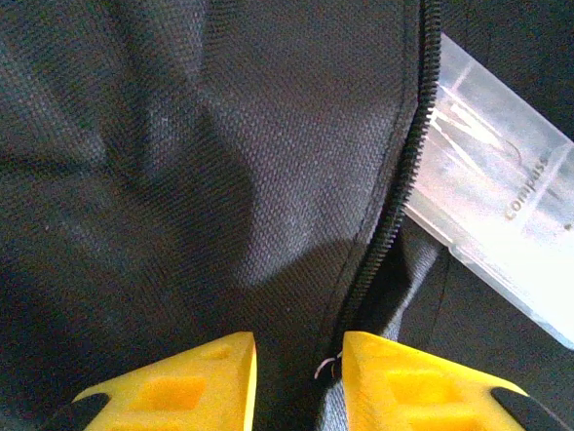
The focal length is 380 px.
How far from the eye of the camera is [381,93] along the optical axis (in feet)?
0.280

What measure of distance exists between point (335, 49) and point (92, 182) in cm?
6.3

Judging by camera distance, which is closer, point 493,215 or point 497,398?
point 497,398

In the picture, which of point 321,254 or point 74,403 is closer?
point 74,403

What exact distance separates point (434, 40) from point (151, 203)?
7.7 cm

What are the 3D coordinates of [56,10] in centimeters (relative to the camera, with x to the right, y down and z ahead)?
(-4.8, -4.2, 7.8)

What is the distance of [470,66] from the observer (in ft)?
0.344

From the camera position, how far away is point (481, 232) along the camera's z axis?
10.2 cm

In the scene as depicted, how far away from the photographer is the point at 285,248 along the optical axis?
0.091m

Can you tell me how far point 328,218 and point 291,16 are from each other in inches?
1.86

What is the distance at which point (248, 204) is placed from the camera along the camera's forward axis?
0.087 metres

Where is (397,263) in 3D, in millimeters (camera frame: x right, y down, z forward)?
(33, 14, 113)

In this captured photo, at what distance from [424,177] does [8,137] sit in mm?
99

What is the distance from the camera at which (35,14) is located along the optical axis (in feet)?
0.254

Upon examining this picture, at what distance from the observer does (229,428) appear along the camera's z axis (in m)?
0.063

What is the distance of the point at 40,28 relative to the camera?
78 mm

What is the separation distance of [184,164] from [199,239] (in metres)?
0.018

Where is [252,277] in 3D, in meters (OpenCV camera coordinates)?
(-0.008, 0.015, 0.092)

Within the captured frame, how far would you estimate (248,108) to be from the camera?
82 mm
